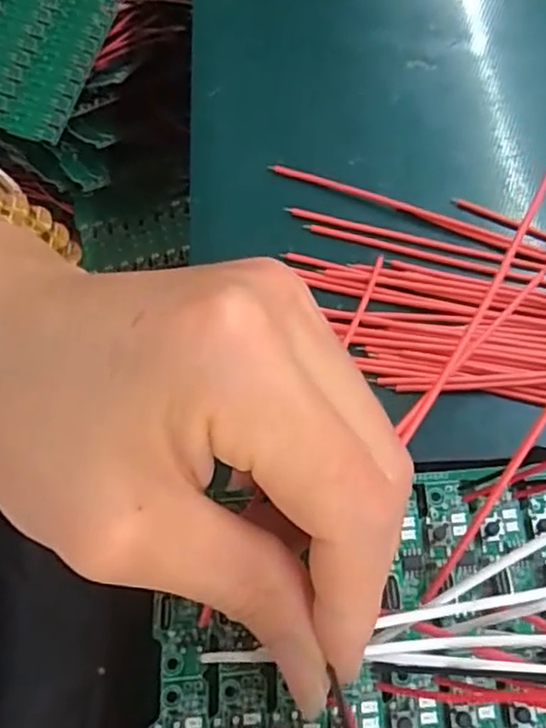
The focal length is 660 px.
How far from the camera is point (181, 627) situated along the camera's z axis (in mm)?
176

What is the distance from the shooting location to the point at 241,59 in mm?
298

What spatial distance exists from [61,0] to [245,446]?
552 millimetres

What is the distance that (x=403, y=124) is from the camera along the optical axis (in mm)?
266

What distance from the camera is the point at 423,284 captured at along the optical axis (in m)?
0.232

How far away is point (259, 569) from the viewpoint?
137mm

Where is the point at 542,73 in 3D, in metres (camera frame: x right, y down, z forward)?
(0.119, -0.128, 0.272)

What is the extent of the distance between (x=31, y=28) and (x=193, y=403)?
53.6 cm

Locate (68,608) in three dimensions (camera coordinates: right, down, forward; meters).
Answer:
(-0.087, 0.107, 0.313)

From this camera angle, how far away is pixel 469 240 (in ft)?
0.782

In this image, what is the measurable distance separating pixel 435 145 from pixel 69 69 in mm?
381

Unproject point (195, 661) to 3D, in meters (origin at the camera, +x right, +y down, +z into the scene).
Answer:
(-0.018, 0.073, 0.173)

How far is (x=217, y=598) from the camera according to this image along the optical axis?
13.7 centimetres

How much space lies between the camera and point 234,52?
0.300 m

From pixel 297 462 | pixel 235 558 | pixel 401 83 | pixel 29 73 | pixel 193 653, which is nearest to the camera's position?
pixel 297 462

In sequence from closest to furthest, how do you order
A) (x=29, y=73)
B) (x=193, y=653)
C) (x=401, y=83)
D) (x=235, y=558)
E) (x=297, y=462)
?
1. (x=297, y=462)
2. (x=235, y=558)
3. (x=193, y=653)
4. (x=401, y=83)
5. (x=29, y=73)

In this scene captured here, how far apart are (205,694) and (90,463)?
0.259 feet

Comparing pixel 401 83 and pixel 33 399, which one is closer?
pixel 33 399

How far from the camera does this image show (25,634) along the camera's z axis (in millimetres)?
307

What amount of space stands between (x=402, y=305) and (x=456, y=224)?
4.0 centimetres

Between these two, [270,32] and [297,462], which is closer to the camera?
[297,462]

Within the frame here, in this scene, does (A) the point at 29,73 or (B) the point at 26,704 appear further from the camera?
(A) the point at 29,73

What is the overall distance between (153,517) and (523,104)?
9.31 inches
